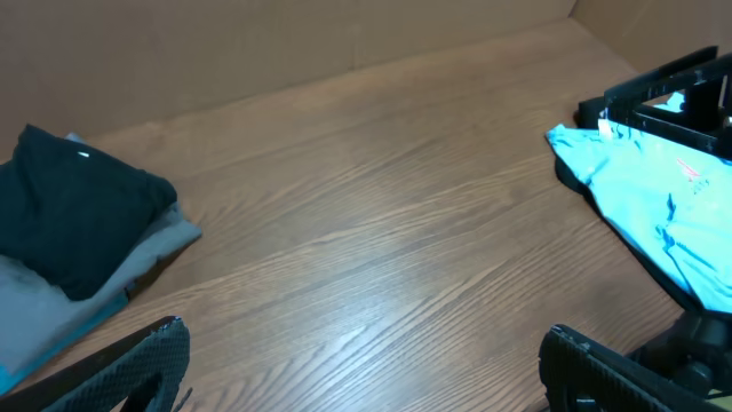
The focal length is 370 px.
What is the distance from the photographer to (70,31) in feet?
1.799

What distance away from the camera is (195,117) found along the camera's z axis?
2.450ft

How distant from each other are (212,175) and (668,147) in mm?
904

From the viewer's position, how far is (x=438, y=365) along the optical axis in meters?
0.535

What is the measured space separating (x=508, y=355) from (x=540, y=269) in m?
0.161

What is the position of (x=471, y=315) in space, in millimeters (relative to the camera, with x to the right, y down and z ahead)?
(162, 168, 577)

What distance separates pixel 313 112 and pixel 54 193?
1.496 feet

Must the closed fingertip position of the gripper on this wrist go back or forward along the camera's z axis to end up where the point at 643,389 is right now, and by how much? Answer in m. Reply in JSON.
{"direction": "back", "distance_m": 0.033}

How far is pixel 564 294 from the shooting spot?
606mm

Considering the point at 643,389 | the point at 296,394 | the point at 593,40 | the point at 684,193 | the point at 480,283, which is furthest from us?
the point at 593,40

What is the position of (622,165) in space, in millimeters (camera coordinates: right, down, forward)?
(501, -82, 723)

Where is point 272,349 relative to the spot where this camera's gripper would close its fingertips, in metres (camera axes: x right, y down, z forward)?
(-0.135, 0.170, 0.435)

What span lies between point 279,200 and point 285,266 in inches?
4.92

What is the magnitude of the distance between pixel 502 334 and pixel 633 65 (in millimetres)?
826

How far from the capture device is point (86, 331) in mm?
516

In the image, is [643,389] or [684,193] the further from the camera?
[684,193]

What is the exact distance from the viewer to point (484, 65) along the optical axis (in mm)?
901

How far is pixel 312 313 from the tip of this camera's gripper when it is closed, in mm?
490

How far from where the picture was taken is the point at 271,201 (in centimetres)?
65.6

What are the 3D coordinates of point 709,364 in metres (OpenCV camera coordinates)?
(0.371, 0.170, 0.399)

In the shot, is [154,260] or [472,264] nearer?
[154,260]

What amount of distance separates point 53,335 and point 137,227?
162 millimetres

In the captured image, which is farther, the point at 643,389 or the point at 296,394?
the point at 296,394

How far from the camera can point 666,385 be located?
6.3 centimetres

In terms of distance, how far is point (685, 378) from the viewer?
41.8cm

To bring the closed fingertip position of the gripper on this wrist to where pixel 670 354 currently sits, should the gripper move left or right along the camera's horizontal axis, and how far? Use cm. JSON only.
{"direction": "right", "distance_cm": 35.3}

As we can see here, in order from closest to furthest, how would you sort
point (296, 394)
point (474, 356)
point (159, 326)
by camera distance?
point (159, 326), point (296, 394), point (474, 356)
